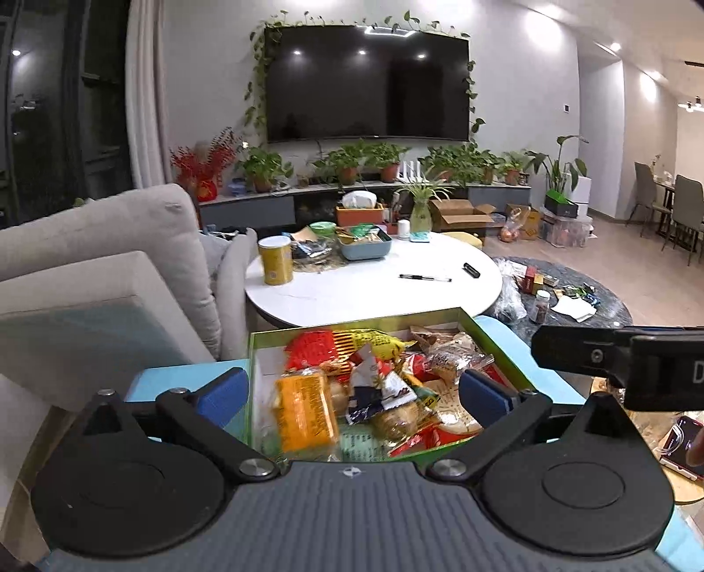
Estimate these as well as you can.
From the camera, how far is the spot at 488,72? Tell me briefly.
Answer: Depth: 212 cm.
the spot at 371,415 vs the spot at 339,169, which is further away
Answer in a sentence.
Answer: The spot at 339,169 is more distant.
The spot at 339,169 from the spot at 545,254, distance? Answer in a sentence.
Answer: The distance is about 164 cm.
Which one is deeper in the image, the spot at 622,196 or the spot at 545,254? Answer in a sentence.
Answer: My answer is the spot at 622,196.
Is the gap between the camera and the spot at 253,196 smaller than 120 cm? Return a boolean.
Answer: False
how far away is the spot at 427,141 from the camera in this shot
Answer in a sentence.
Answer: I'd say 232 cm.
I want to know how far the spot at 253,196 is from the spot at 488,72. Tell me briefly.
Answer: Around 215 cm.
